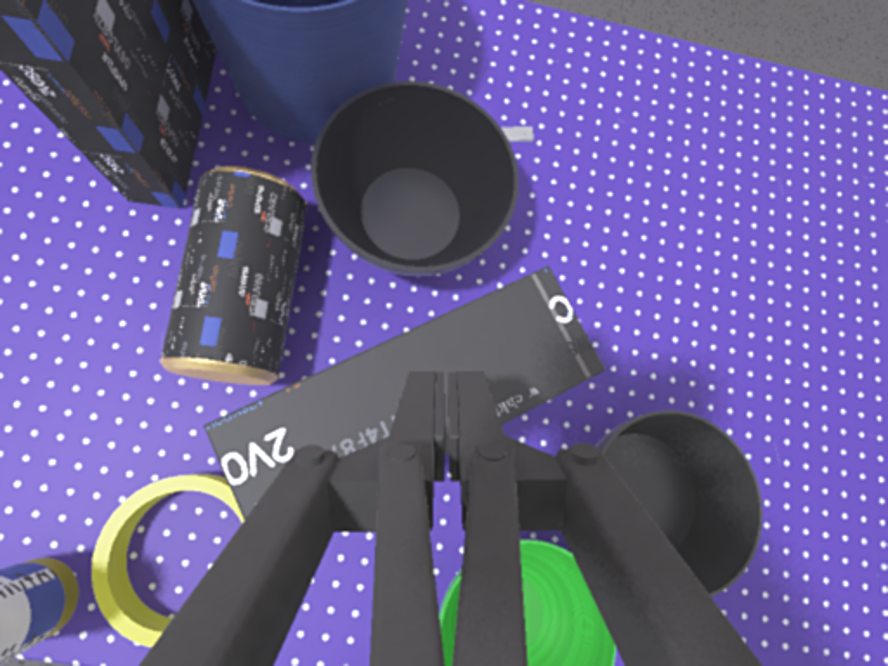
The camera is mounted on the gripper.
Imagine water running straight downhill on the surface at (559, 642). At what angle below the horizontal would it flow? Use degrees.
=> around 46°
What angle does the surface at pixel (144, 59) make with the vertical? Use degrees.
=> around 0°
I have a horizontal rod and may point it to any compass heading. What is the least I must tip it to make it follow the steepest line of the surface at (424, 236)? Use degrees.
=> around 0°
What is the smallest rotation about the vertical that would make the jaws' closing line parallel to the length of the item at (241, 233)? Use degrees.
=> around 84°
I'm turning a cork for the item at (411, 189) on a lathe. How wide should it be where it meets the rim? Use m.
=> around 0.122 m
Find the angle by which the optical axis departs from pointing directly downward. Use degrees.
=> around 14°
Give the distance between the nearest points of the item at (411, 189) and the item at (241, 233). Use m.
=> around 0.011 m
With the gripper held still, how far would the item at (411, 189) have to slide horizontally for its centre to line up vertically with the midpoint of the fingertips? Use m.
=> around 0.153 m
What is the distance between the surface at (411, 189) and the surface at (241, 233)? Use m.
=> around 0.133 m
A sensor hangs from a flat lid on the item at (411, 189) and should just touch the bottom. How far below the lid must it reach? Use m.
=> around 0.058 m
